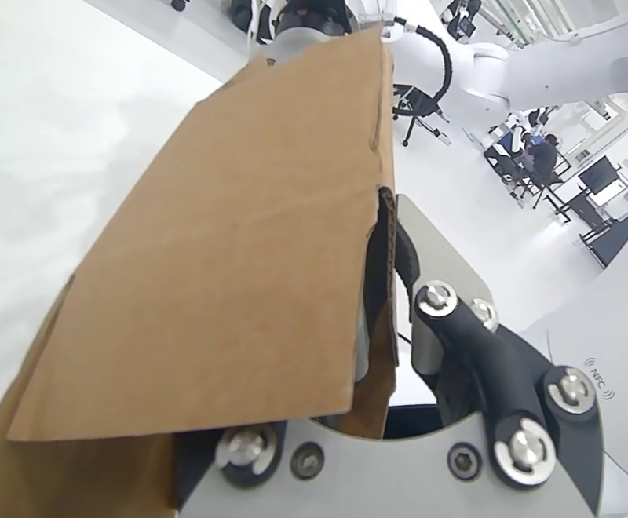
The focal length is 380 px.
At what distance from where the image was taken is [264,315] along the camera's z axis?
0.239 ft

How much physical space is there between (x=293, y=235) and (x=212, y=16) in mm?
2653

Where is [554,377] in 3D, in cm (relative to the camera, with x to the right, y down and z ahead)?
(4.8, 2.5, 7.2)

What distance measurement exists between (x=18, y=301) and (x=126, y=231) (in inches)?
8.85

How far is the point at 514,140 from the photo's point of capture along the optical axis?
14.638 feet

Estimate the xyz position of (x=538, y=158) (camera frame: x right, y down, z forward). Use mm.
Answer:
(2932, -1290, 4402)

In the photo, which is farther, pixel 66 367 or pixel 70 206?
pixel 70 206

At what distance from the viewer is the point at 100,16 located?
0.48 metres

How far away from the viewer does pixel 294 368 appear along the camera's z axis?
66 millimetres

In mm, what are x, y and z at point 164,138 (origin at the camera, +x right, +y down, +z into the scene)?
(-167, -134, 435)

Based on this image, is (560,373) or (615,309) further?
(615,309)

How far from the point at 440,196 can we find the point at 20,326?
3170 millimetres

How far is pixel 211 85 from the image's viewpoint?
1.824ft

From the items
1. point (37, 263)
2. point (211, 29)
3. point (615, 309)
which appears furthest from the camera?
point (211, 29)

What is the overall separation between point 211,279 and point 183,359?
0.051 ft

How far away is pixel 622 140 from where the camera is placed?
4.30 m

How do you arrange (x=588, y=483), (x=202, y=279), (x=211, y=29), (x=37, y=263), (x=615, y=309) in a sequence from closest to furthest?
(x=588, y=483), (x=202, y=279), (x=37, y=263), (x=615, y=309), (x=211, y=29)

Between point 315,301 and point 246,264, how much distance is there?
1.9cm

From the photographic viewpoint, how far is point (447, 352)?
0.08 m

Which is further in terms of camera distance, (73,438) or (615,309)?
(615,309)

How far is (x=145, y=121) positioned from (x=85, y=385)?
1.369ft

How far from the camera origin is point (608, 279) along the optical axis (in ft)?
1.14

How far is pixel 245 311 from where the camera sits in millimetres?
75
